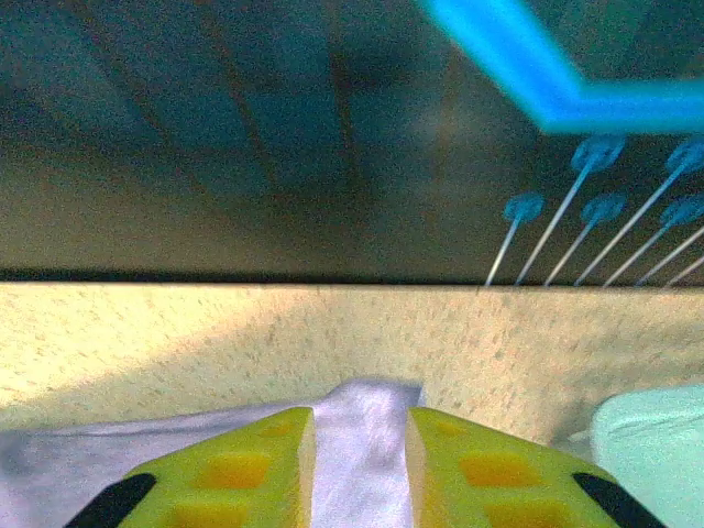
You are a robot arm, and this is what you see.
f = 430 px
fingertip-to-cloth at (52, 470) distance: 10 inches
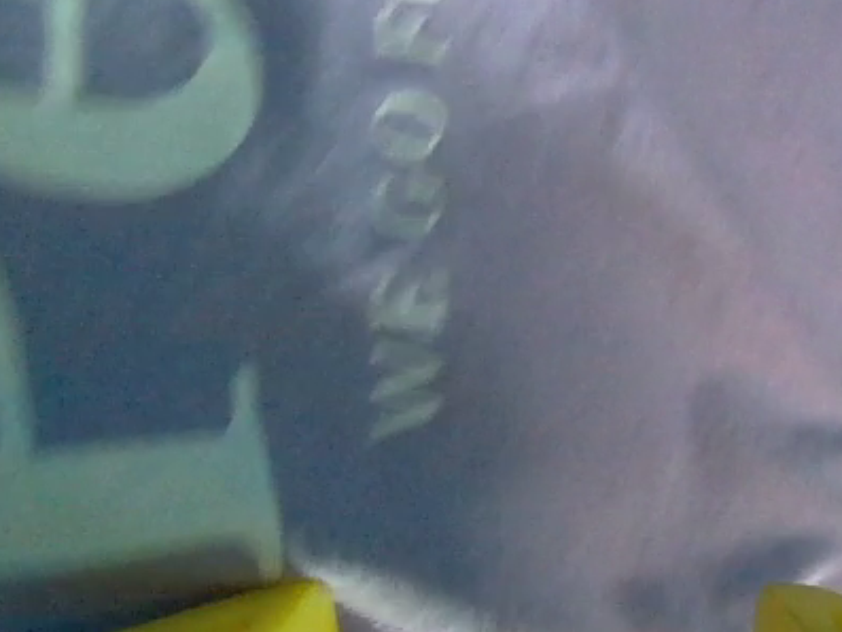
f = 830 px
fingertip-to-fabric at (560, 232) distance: 2 inches
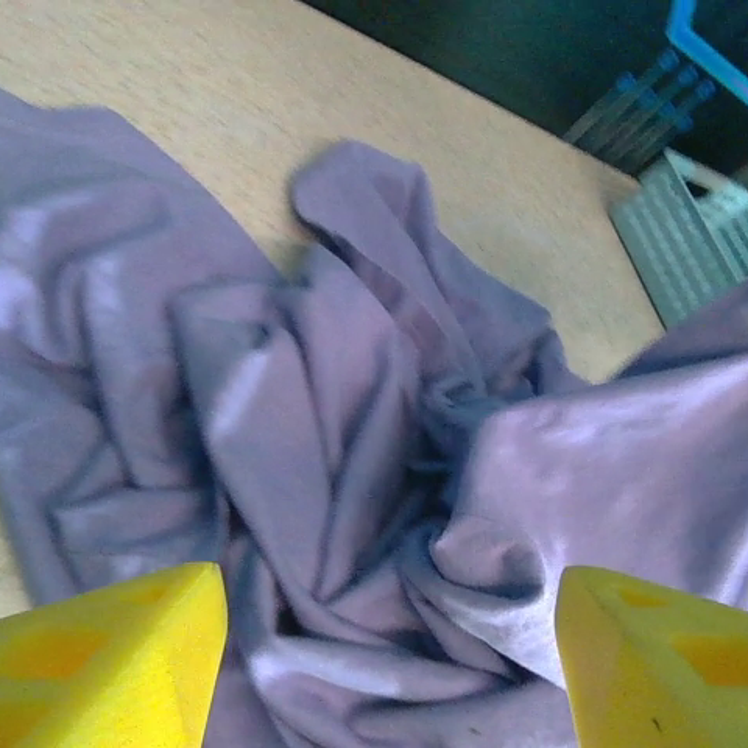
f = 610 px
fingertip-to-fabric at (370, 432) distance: 7 inches
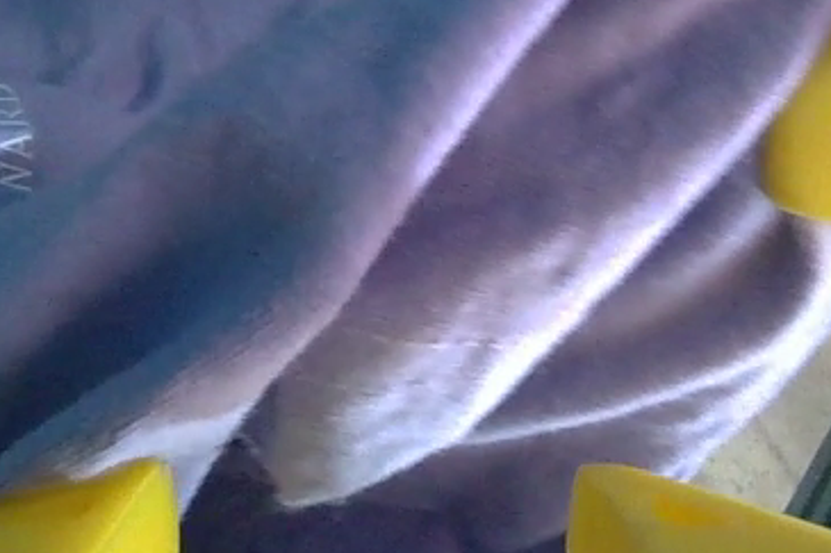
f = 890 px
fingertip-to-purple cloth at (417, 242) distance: 1 inch
